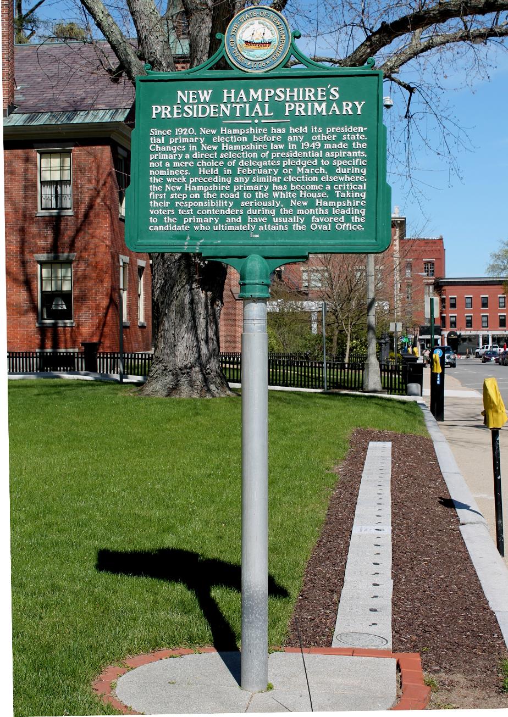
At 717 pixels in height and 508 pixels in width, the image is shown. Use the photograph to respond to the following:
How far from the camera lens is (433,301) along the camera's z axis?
20.4 meters

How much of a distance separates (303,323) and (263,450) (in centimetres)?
3179

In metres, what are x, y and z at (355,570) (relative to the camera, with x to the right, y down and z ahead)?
(0.81, 1.70, 6.38)

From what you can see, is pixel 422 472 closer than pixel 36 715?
No

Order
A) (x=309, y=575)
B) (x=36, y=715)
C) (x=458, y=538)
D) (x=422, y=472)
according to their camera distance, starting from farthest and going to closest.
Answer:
(x=422, y=472), (x=458, y=538), (x=309, y=575), (x=36, y=715)

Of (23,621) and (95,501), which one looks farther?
(95,501)

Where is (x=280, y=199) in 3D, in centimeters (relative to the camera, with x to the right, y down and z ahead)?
(16, -94, 468)

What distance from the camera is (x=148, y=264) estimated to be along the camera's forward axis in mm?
32750

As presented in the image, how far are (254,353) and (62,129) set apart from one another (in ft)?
85.8

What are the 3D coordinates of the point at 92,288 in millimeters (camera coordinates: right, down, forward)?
(-5821, -2510, 28609)

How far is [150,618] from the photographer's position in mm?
5156

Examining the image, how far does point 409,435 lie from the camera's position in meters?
14.9

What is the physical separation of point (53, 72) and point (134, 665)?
30190 mm

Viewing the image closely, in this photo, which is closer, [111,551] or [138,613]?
[138,613]

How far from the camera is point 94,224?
28500 mm

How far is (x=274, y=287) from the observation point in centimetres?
3584

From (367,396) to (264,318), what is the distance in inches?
695

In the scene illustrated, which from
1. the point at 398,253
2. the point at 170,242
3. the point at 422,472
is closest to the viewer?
the point at 170,242

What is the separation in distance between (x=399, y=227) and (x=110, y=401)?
32.0 metres

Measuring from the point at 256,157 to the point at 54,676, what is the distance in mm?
3123

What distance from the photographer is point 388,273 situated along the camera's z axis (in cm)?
3644

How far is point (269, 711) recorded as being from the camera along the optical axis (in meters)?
4.02

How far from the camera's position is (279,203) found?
468 cm
